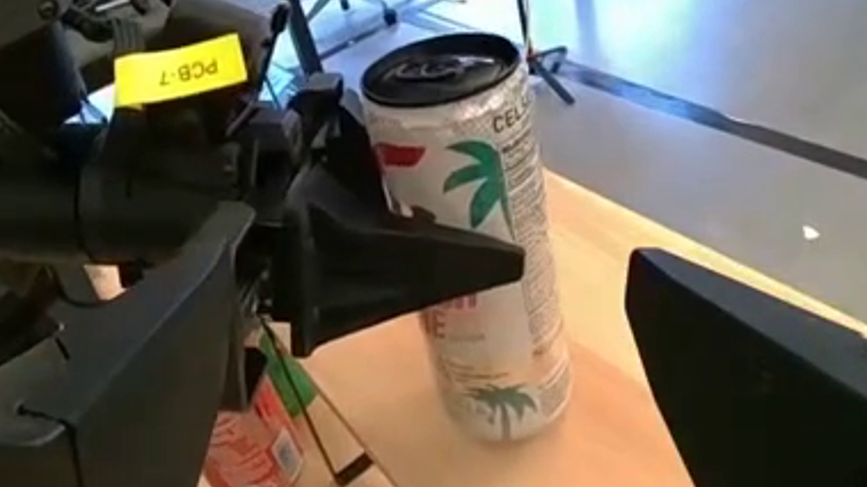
How far must I push the gripper forward so the fingertips line up with the tall can at 447,92? Answer: 12.7cm.
